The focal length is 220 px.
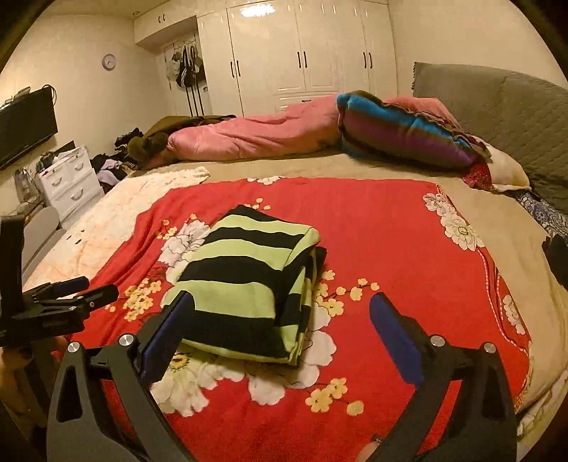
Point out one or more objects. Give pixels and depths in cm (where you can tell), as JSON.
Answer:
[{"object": "bed", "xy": [320, 167], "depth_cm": 73.4}, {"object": "grey headboard", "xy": [511, 110]}, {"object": "pink quilt", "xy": [256, 135], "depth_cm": 84.7}]

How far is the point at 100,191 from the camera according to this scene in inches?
54.25

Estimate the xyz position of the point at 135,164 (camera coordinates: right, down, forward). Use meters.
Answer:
(-1.532, -0.718, 1.810)

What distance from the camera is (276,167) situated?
0.775m

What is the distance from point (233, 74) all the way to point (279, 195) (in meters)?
2.459

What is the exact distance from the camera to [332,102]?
78.3cm

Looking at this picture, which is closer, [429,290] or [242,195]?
[429,290]

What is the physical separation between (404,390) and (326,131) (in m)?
0.869

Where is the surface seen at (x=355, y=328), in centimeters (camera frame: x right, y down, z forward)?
(9.5, 12.3, 25.2)

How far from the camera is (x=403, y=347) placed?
0.071 meters

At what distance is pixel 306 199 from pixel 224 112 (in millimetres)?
2497

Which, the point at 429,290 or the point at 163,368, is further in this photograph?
the point at 429,290

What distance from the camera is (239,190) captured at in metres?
0.608

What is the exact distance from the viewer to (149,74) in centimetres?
215.2

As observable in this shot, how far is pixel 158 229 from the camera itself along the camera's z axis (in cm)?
49.7

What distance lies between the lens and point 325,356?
225 millimetres

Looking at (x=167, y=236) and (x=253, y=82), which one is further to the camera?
(x=253, y=82)

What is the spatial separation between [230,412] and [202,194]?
570 mm
